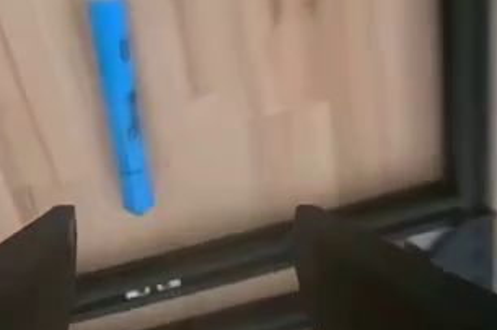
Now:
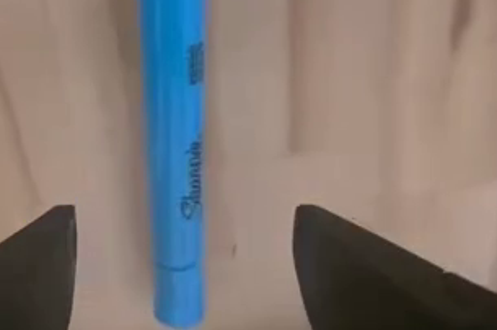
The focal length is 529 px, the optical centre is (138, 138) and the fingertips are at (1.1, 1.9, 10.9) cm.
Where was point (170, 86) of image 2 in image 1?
[113, 68]
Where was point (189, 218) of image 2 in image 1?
[134, 140]
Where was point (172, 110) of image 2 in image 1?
[116, 81]
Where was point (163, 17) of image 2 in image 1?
[105, 30]
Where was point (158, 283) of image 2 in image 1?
[122, 185]
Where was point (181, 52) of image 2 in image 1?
[116, 45]
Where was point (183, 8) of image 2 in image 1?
[115, 24]
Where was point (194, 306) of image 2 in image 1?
[147, 197]
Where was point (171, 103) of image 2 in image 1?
[115, 76]
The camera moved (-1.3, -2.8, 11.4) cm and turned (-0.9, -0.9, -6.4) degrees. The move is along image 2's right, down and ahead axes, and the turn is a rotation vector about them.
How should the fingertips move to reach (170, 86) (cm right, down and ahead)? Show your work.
Same point in image 1: (113, 68)
Lens distortion: small
Corrected for the turn = (113, 68) rotated by (0.9, 0.9, 6.4) degrees = (130, 58)
Disparity in x = 130 - 170 = -40 px
Pixels from centre = 130 - 138 = -8 px
Depth = (focal length * move right - pixels from centre * move ahead) / disparity = (529 * (-1.3) - (-8) * 11.4) / (-40) = (-687.7 - (-91.2)) / (-40) = -596.5 / (-40) = 14.9 cm
Right of the camera = (x - centre x) * depth / focal length = (170 - 138) * 14.9 / 529 = 0.9 cm
Down from the camera = (y - centre y) * depth / focal length = (86 - 138) * 14.9 / 529 = -1.5 cm
From the fingertips = (right, down, depth) - fingertips = (0.9, -1.5, 14.9) - (1.1, 1.9, 10.9) = (-0.2, -3.4, 4.0) cm
Would closing now pinch that exact spot? no
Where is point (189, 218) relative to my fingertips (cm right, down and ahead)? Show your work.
Same point in image 1: (134, 140)
Lens distortion: small
Corrected for the turn = (134, 140) rotated by (0.9, 0.9, 6.4) degrees = (143, 132)
Disparity in y = 132 - 218 = -86 px
Pixels from centre = 132 - 138 = -6 px
Depth = (focal length * move down - pixels from centre * move ahead) / disparity = (529 * (-2.8) - (-6) * 11.4) / (-86) = (-1481.2 - (-68.4)) / (-86) = -1412.8 / (-86) = 16.4 cm
Right of the camera = (x - centre x) * depth / focal length = (189 - 138) * 16.4 / 529 = 1.6 cm
Down from the camera = (y - centre y) * depth / focal length = (218 - 138) * 16.4 / 529 = 2.5 cm
From the fingertips = (right, down, depth) - fingertips = (1.6, 2.5, 16.4) - (1.1, 1.9, 10.9) = (0.5, 0.6, 5.5) cm
Would closing now pinch that exact spot? no
